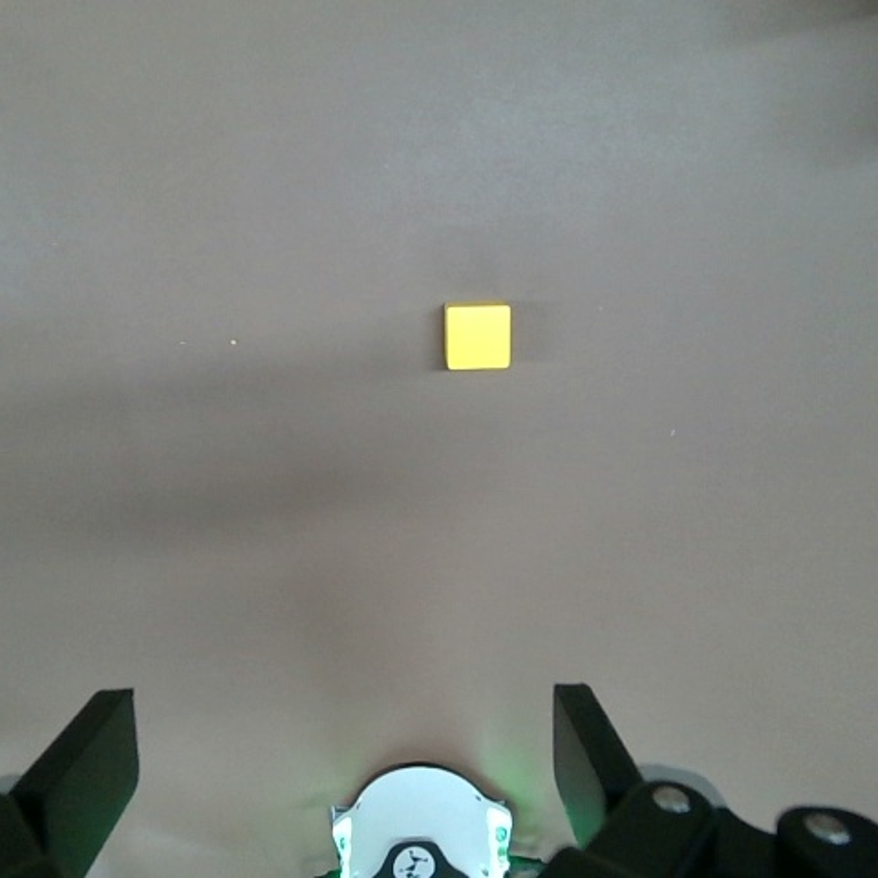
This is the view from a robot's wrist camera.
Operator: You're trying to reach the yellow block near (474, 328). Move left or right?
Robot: right
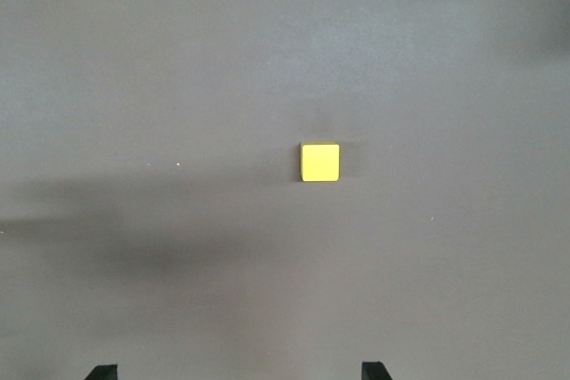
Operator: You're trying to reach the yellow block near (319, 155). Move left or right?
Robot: right
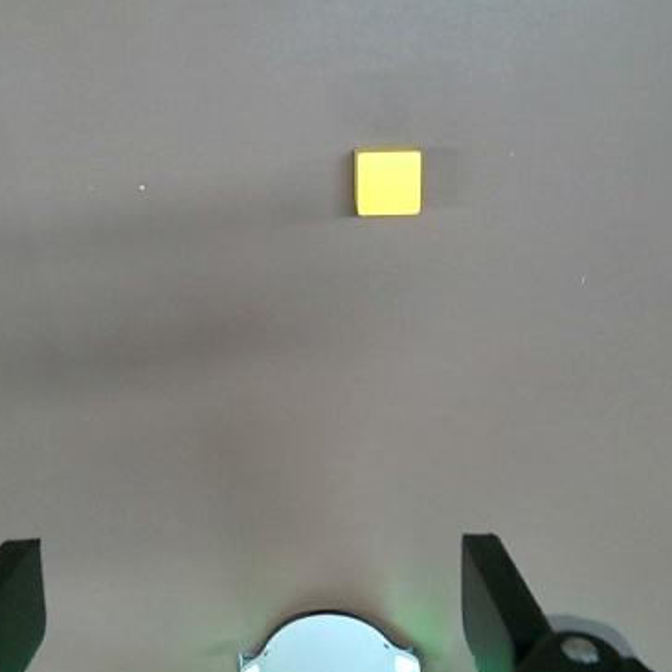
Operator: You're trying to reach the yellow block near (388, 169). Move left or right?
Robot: right
